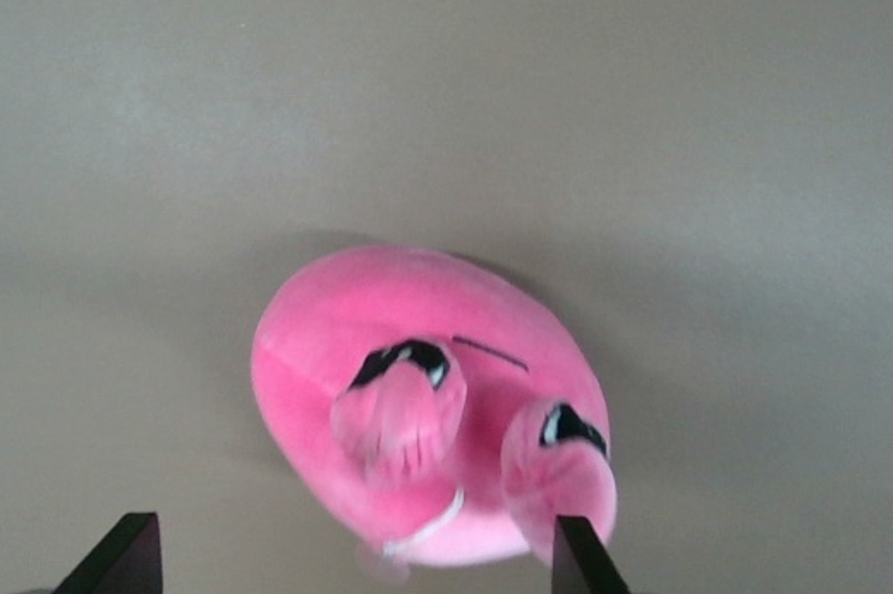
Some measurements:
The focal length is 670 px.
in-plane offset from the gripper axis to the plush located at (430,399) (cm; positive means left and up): [-2.1, 2.4]
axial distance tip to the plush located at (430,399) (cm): 6.4
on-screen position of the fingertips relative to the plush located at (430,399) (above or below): below
